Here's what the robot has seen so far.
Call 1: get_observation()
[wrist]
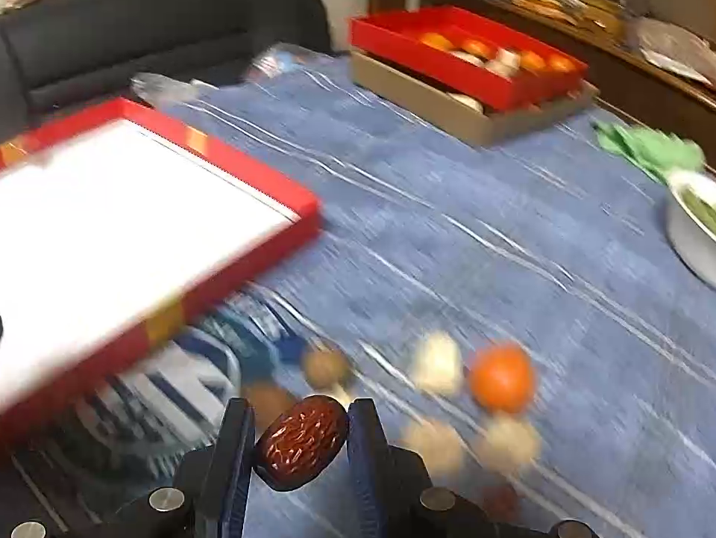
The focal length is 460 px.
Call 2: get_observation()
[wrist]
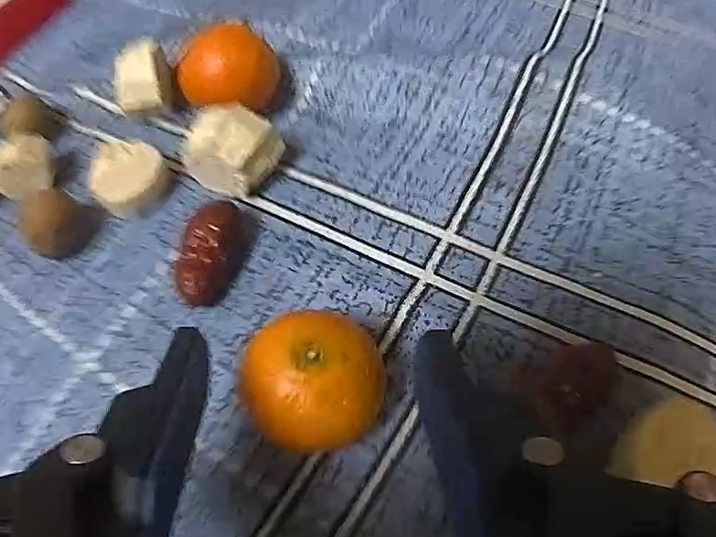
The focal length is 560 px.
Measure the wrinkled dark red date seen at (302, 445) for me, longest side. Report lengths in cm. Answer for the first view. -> 2.8
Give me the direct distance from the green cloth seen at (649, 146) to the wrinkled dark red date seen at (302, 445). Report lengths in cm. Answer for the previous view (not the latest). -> 57.0
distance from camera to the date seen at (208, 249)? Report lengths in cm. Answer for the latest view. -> 15.3
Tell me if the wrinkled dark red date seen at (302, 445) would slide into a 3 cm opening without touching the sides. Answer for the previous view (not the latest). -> yes
